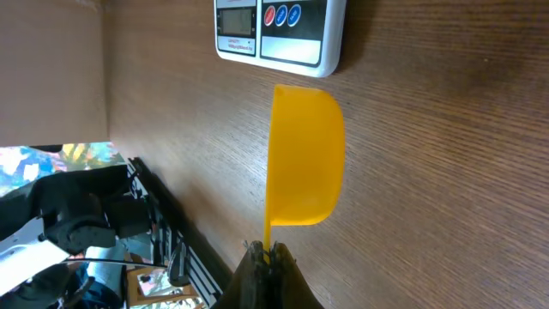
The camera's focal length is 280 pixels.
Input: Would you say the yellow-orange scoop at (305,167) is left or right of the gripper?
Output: Right.
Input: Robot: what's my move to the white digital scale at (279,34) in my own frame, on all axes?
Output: Right by 0.4 centimeters; up by 6.6 centimeters; forward by 15.5 centimeters.
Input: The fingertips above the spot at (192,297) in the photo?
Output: Yes.
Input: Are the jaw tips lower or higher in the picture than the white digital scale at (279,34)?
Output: Lower.
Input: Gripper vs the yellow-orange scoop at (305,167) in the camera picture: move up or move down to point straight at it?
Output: Up.
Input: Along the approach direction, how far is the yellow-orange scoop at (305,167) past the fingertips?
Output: 1.8 centimeters.
